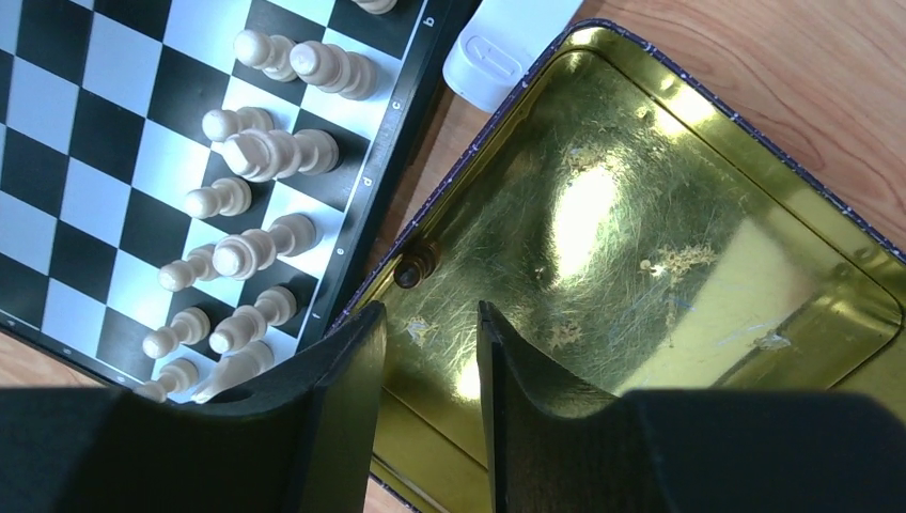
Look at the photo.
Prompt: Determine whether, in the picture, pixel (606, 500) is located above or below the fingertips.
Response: below

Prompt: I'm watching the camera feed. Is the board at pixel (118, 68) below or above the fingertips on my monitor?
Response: above

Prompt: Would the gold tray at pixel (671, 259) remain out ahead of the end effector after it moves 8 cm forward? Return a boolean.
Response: false

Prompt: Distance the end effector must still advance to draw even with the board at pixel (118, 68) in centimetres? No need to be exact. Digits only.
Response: 10

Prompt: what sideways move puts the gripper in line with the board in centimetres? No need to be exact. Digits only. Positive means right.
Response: -13

